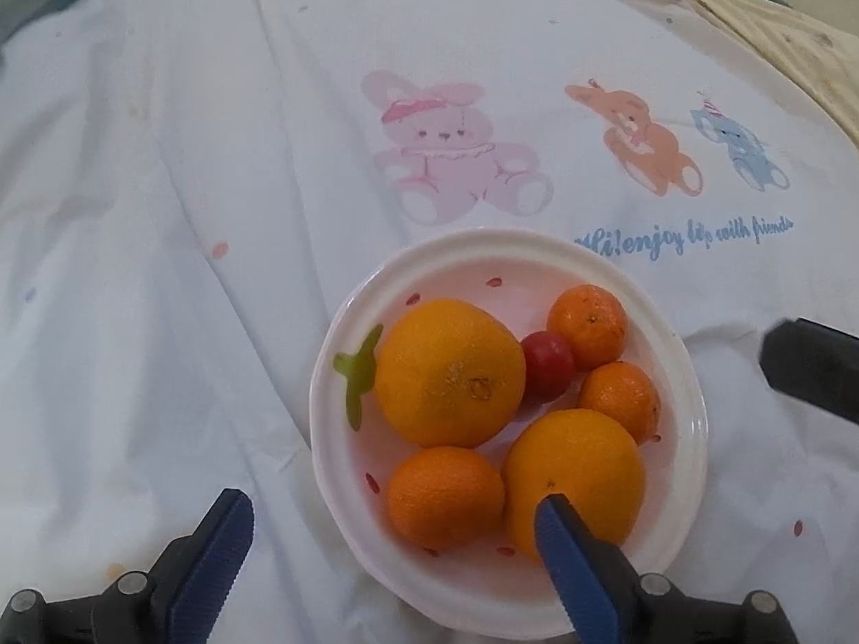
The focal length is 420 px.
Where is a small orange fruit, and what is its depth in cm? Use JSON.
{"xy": [445, 495], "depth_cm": 14.8}
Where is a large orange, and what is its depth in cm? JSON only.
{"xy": [449, 364], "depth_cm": 15.3}
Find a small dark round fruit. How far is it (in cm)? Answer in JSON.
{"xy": [548, 355], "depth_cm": 17.9}
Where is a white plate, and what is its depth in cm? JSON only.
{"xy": [479, 588], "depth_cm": 16.1}
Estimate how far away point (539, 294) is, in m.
0.218
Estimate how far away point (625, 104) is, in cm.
27.4
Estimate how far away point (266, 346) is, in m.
0.196
